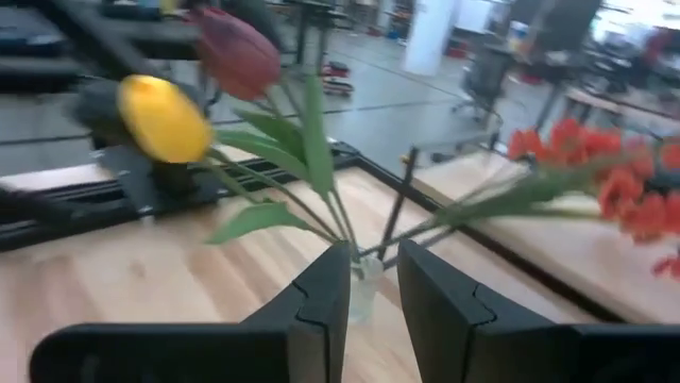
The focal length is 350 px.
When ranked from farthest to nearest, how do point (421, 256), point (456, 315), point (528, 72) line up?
point (528, 72)
point (421, 256)
point (456, 315)

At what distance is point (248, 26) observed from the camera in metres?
0.177

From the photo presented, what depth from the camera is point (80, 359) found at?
0.036 meters

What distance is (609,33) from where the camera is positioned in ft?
9.574

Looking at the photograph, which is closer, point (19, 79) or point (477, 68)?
point (19, 79)

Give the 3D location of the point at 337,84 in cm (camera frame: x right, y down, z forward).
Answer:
(-4.4, -140.8, 446.1)

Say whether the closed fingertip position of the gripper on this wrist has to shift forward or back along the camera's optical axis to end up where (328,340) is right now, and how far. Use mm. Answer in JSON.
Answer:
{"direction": "back", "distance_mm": 50}

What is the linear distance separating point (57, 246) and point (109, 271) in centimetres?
7.9

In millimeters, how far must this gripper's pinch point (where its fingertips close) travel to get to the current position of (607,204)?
239

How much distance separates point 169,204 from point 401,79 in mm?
5116

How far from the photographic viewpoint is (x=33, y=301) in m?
0.335

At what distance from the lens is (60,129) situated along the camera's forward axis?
230.1cm

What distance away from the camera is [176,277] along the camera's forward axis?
0.393 m

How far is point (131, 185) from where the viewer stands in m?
0.486

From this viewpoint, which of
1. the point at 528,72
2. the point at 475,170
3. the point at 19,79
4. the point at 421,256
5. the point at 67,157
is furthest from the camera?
the point at 528,72

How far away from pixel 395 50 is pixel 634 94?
11.060 ft

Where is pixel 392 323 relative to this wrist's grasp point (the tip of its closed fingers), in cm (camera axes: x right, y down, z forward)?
(4.8, 13.0, 28.2)

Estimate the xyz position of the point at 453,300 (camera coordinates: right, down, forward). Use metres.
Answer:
(0.022, 0.021, 0.067)

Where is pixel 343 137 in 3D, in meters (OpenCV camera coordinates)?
(0.028, -0.517, 3.211)

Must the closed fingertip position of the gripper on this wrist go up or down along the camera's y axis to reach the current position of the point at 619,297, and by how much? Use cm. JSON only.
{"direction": "down", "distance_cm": 6.3}

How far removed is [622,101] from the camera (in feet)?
7.890

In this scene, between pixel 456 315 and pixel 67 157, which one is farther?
pixel 67 157

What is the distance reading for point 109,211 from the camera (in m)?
0.438

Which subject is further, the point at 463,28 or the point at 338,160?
the point at 463,28

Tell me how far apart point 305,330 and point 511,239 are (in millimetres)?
326

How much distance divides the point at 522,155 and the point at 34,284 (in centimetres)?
52.8

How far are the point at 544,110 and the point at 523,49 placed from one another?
579mm
